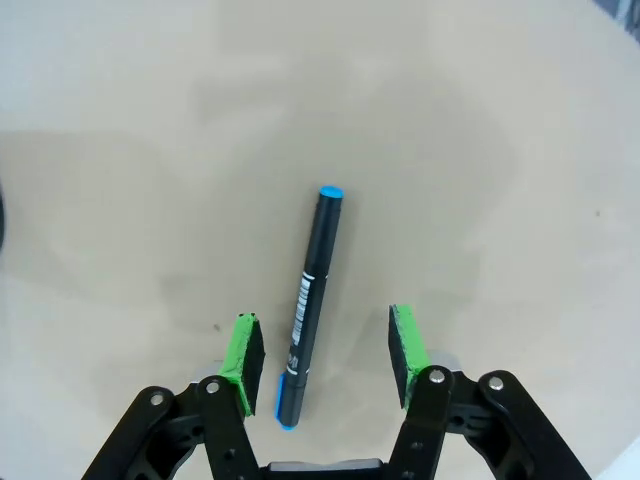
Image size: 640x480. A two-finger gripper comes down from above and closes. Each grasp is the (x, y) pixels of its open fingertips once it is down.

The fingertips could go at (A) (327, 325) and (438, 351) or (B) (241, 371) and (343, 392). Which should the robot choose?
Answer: B

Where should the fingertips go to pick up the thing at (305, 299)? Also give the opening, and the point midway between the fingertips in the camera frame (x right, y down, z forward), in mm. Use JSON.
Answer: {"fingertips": [[242, 311], [362, 349]], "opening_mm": 59, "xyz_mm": [-7, 37, 161]}

